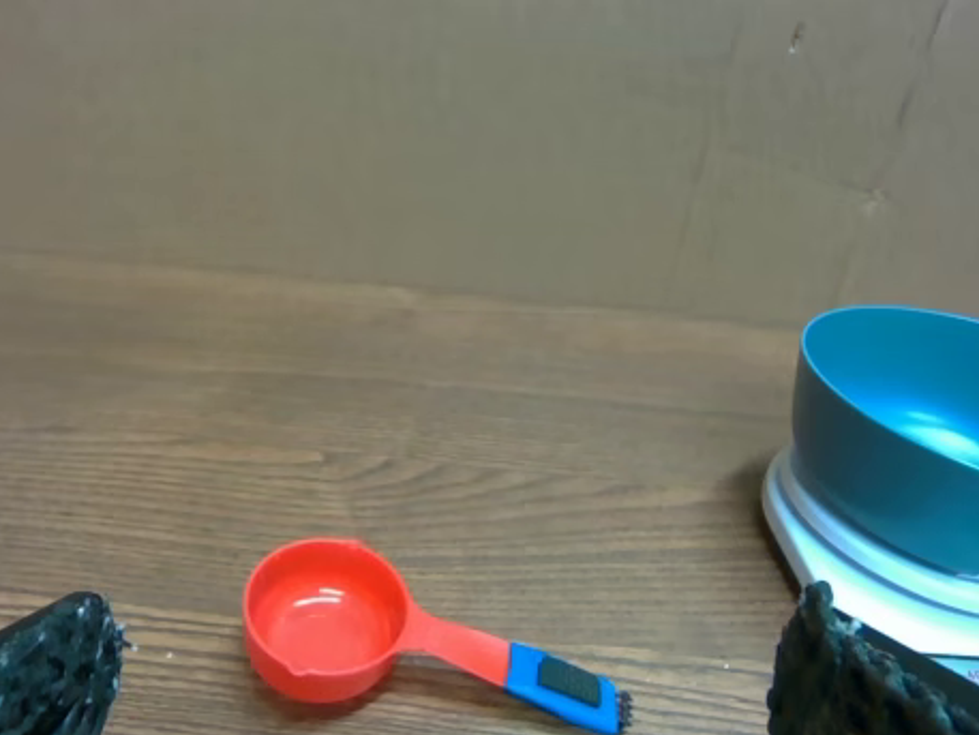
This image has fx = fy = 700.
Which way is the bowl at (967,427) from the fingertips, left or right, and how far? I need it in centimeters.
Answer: right by 28.1 cm
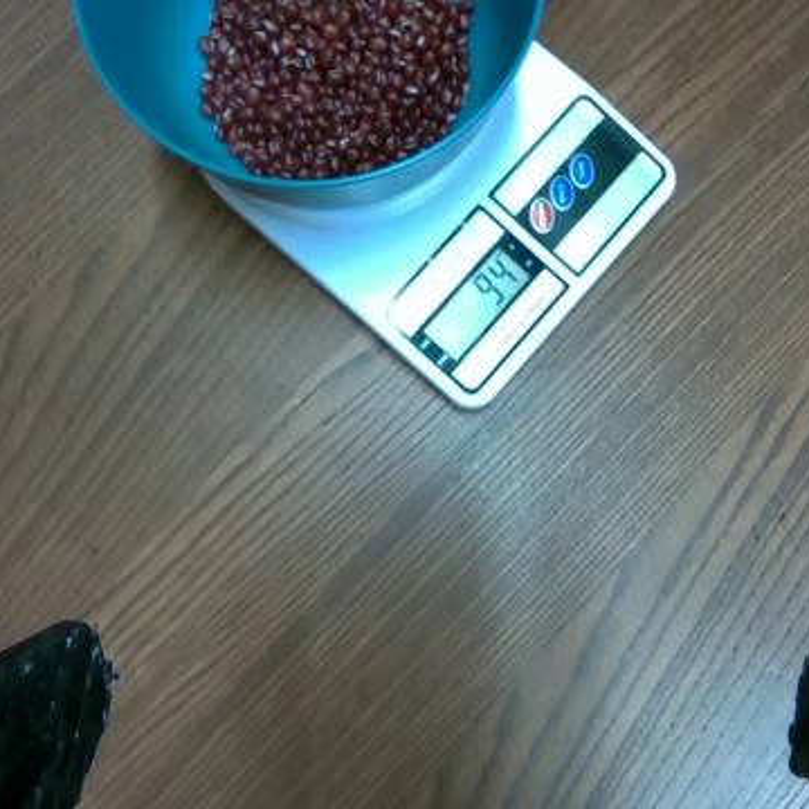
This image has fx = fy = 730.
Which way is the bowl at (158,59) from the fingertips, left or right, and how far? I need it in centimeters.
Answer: left by 12.2 cm
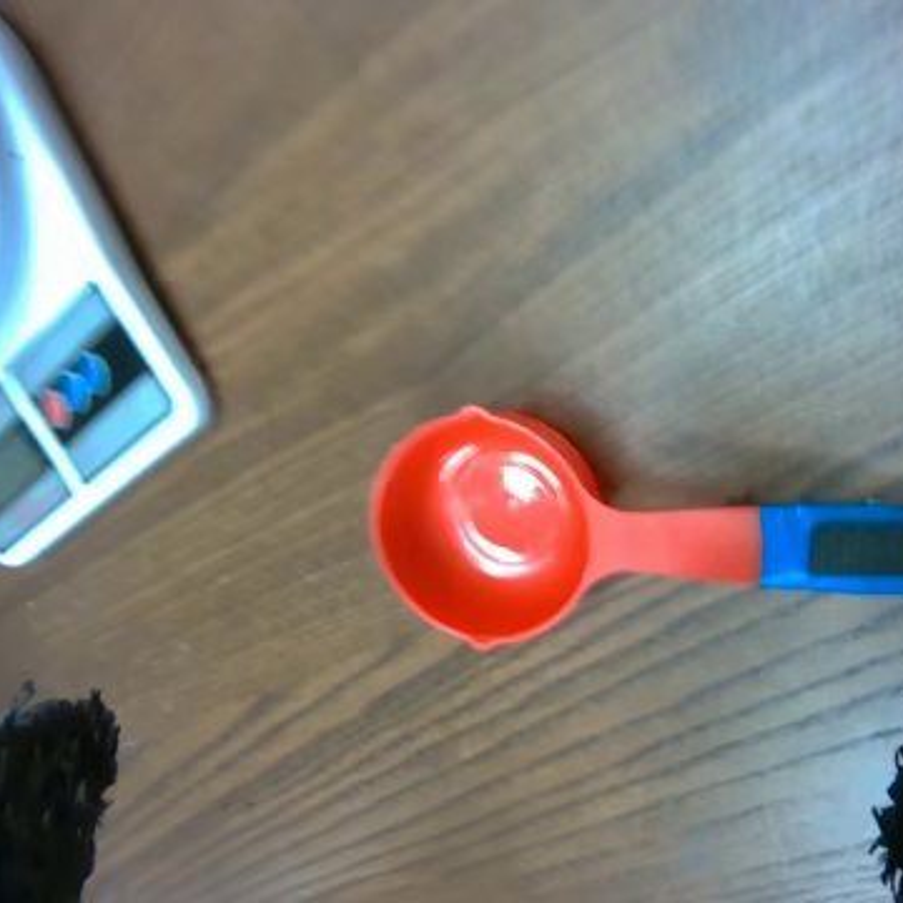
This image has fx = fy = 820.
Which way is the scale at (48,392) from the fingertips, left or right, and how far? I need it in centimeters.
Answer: left by 18.0 cm
